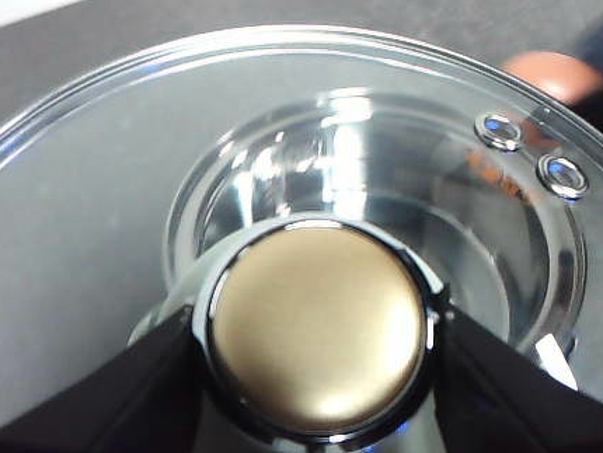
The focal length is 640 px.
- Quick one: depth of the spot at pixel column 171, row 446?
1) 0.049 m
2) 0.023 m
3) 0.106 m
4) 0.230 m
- 3)
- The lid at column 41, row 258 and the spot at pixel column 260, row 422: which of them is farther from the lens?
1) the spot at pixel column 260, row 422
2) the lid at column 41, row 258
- 2)
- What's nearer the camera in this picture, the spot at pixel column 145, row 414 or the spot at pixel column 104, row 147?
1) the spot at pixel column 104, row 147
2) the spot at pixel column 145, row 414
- 2)
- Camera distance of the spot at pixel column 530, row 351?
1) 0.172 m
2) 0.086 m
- 1)
